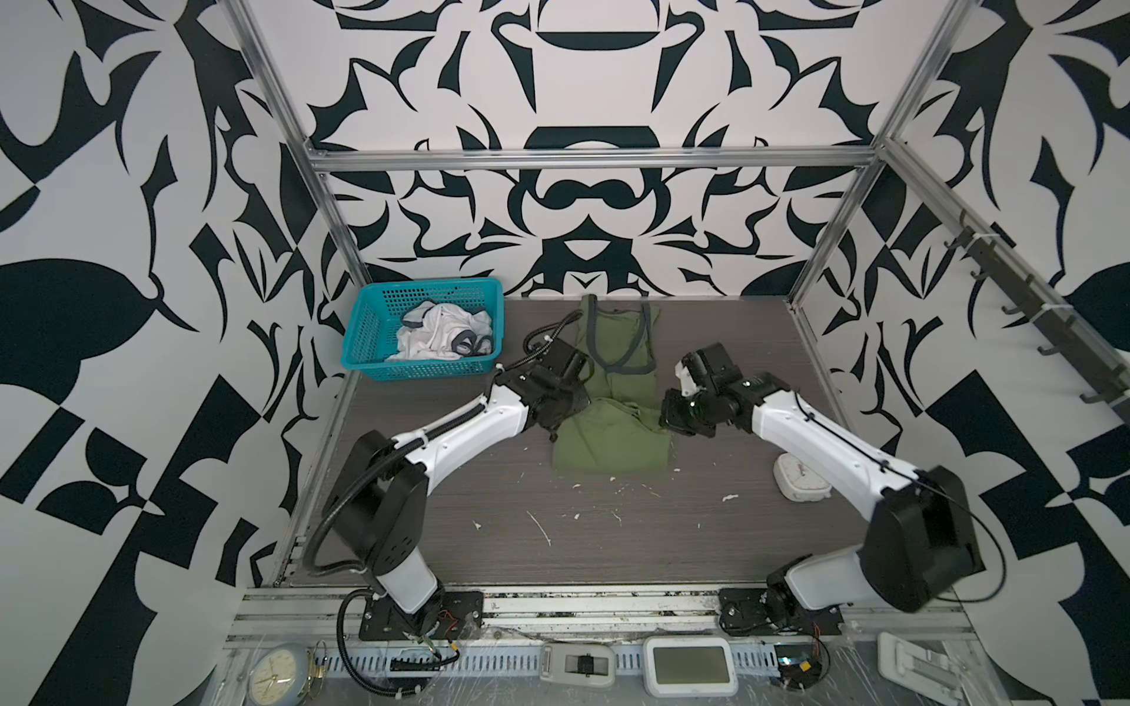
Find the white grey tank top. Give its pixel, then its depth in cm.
(428, 330), 103.3 cm
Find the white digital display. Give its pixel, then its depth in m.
(672, 666), 0.669 m
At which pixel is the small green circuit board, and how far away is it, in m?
(799, 664), 0.713 m
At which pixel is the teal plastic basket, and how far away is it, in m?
(374, 317), 1.127 m
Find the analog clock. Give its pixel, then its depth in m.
(286, 666), 0.674 m
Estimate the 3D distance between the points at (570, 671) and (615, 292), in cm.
87.9
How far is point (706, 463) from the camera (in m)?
0.936
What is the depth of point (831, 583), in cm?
57.0
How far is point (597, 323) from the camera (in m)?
1.176
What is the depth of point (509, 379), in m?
0.634
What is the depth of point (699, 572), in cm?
79.6
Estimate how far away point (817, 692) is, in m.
0.687
